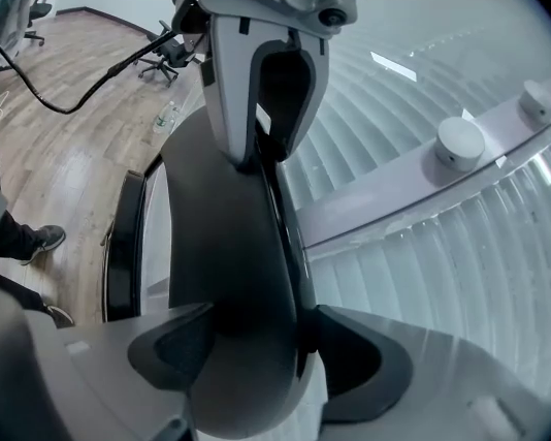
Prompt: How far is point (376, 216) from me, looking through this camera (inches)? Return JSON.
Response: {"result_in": 3.7}

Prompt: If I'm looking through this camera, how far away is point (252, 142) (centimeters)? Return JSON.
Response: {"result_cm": 10.9}

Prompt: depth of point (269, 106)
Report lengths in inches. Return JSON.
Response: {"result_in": 5.2}

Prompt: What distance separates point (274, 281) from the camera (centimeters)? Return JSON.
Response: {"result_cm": 7.9}

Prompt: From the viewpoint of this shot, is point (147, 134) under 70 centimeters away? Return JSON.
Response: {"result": false}

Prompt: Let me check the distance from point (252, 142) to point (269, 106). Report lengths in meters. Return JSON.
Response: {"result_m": 0.057}

